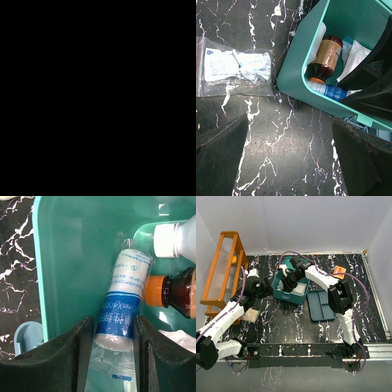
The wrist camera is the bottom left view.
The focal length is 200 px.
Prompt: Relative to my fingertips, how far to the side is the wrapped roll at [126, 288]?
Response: Right by 1.1 cm.

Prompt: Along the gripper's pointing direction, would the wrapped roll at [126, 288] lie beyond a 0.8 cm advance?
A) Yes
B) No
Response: A

